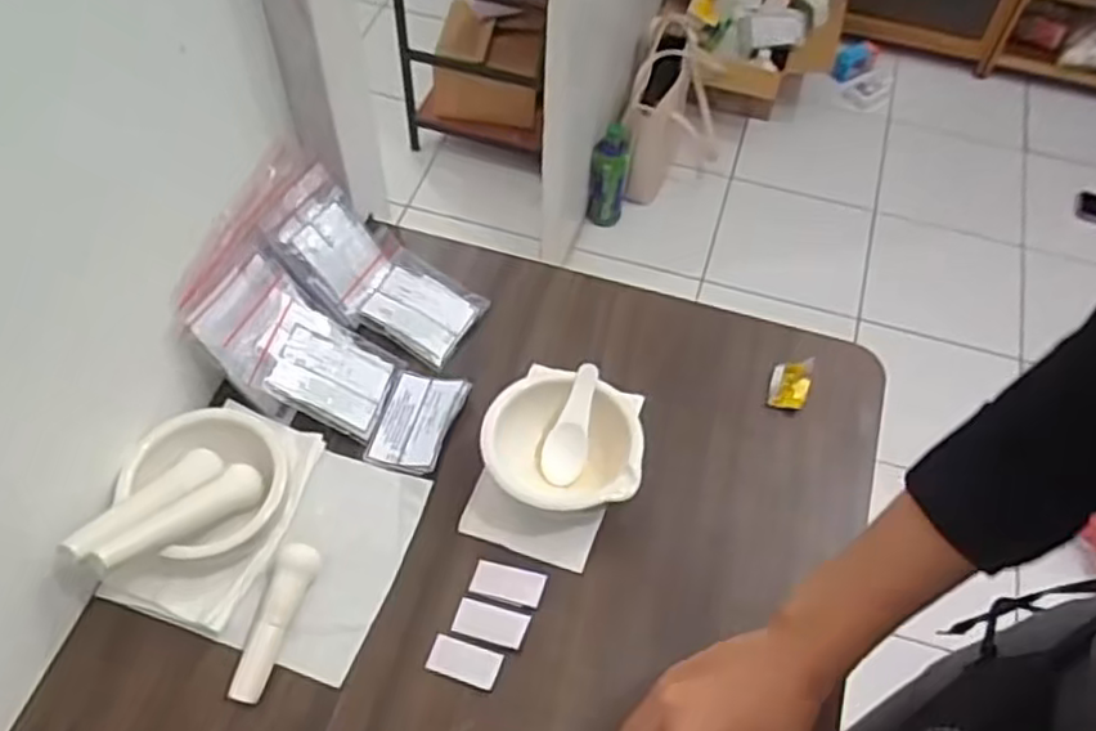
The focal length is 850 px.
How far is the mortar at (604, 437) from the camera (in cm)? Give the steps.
Opposite edges: (480, 438), (644, 438)
Real span ≈ 10.5 cm
Span in the image = 644 − 480 = 164 px
Distance = focal length × real span / span in the image = 850 × 10.5 / 164 = 54.4 cm
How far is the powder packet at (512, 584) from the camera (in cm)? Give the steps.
Opposite edges: (472, 576), (543, 593)
Real span ≈ 4.5 cm
Span in the image = √((543 − 472)² + (593 − 576)²) = 73 px
Distance = focal length × real span / span in the image = 850 × 4.5 / 73 = 52.4 cm
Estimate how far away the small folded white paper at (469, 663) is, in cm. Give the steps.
Opposite edges: (430, 650), (498, 675)
Real span ≈ 4.3 cm
Span in the image = √((498 − 430)² + (675 − 650)²) = 72 px
Distance = focal length × real span / span in the image = 850 × 4.3 / 72 = 50.8 cm
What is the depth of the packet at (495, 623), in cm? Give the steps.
Opposite edges: (455, 613), (524, 636)
Real span ≈ 4.4 cm
Span in the image = √((524 − 455)² + (636 − 613)²) = 73 px
Distance = focal length × real span / span in the image = 850 × 4.4 / 73 = 51.2 cm
